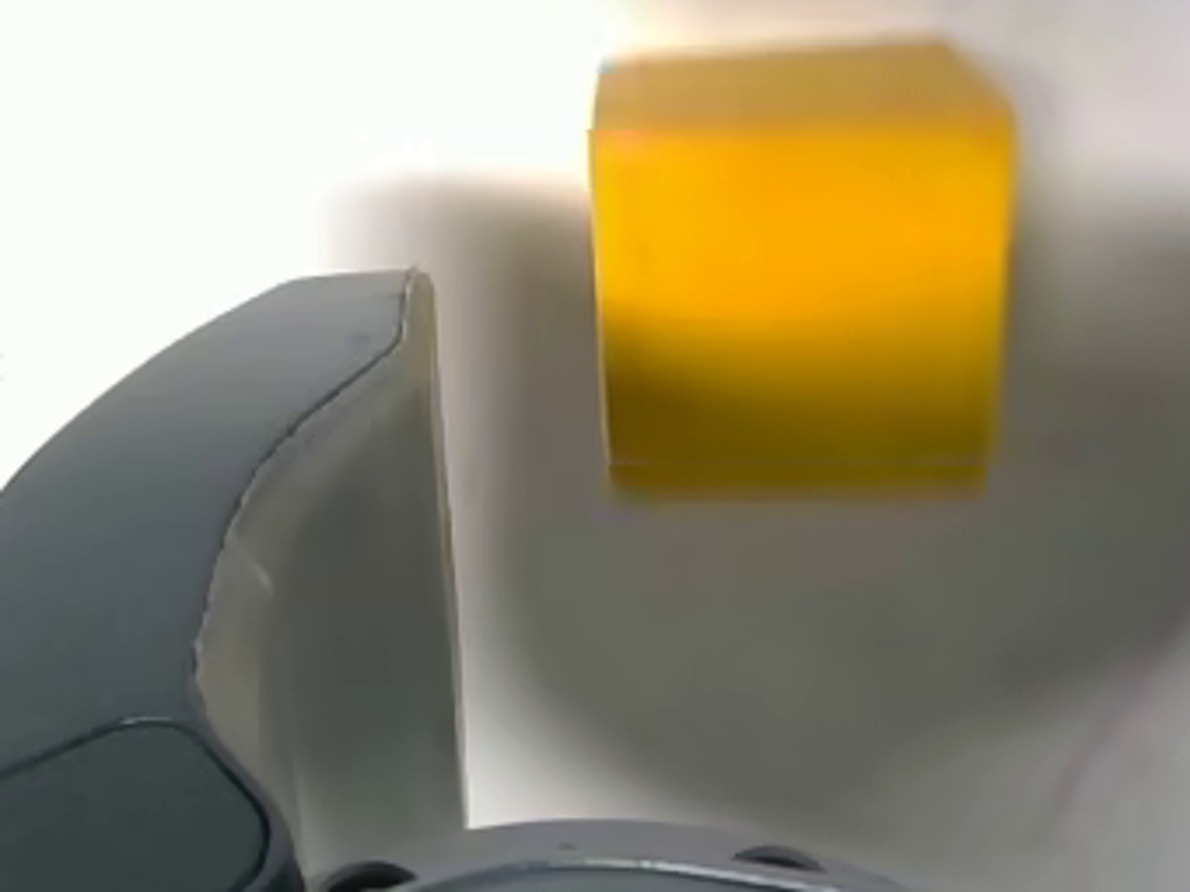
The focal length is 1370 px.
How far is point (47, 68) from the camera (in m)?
0.180
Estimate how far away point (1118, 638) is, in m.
0.192
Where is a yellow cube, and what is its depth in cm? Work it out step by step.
Location: (796, 201)
Endpoints: (597, 273), (1007, 263)
Size in the image = √((1007 − 597)² + (273 − 263)²) = 410 px
Physical size ≈ 4.0 cm
Distance from the camera = focal length × physical size / size in the image = 1370 × 4.0 / 410 = 13.4 cm
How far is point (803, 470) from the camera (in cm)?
14.4
